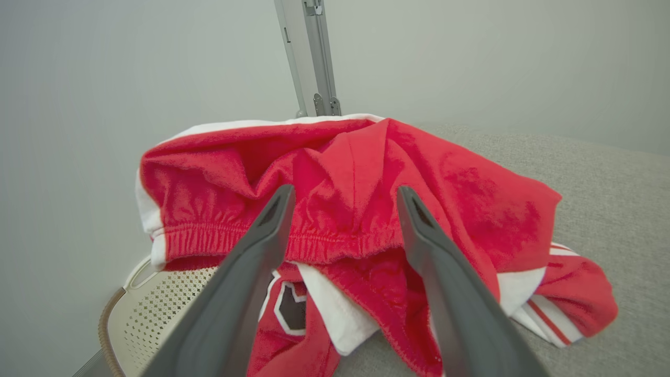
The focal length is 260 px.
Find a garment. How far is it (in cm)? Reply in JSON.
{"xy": [212, 173], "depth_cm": 12.9}
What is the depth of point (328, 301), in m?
0.131
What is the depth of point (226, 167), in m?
0.136
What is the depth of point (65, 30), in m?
0.305
